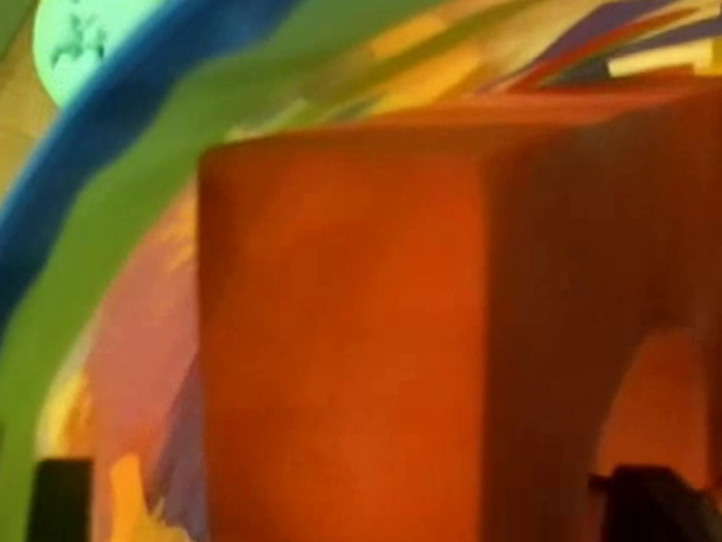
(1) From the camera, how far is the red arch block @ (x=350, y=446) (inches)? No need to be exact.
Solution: 6 in
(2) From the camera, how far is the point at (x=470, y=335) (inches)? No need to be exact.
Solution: 5 in
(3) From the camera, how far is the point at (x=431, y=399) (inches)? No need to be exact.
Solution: 6 in
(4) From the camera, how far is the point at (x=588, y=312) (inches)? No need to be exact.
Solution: 7 in
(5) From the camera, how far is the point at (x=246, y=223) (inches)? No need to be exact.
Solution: 6 in
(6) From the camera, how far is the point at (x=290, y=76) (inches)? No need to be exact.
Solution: 5 in
